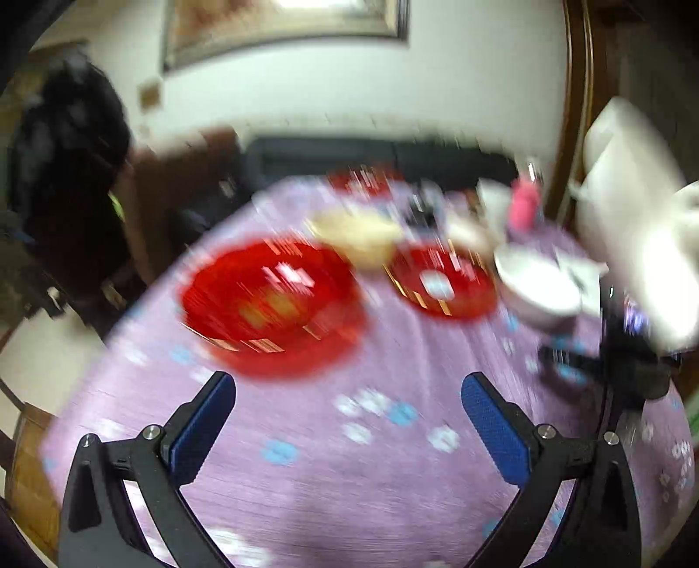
(1) At what distance from the camera does point (x=402, y=507) appear? Give it in cm.
Solution: 15
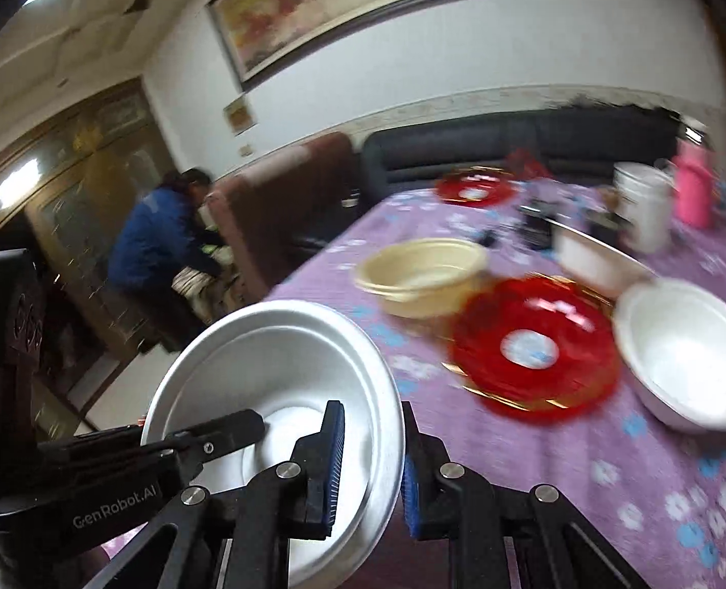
(2) At what distance from the camera does point (x=528, y=284) appear? Give it in cm.
Solution: 30
